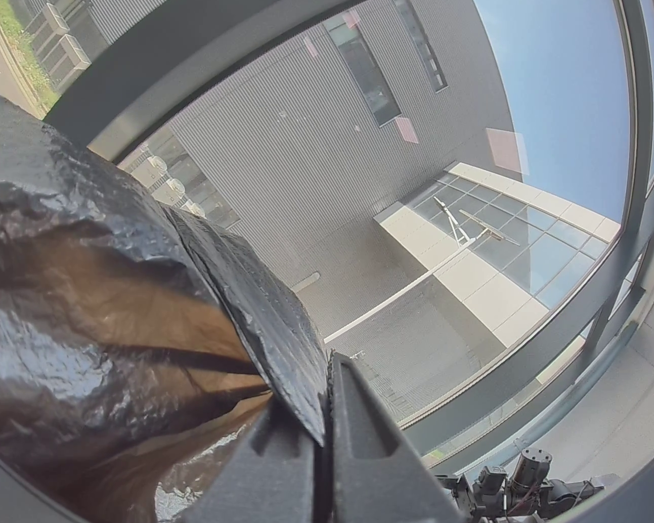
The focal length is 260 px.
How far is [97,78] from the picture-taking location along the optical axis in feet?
0.498

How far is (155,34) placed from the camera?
0.495ft

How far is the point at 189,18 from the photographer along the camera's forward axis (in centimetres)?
15.4

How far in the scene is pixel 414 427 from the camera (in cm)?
109.0

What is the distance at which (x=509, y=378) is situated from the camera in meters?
1.038

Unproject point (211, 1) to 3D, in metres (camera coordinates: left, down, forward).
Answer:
(0.102, -0.227, 0.150)

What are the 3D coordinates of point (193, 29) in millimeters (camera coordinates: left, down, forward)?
(120, -205, 162)

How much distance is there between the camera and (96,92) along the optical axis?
0.159m

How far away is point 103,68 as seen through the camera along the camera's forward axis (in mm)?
149

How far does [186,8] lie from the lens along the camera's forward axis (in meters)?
0.146

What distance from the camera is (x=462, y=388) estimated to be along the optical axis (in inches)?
42.67
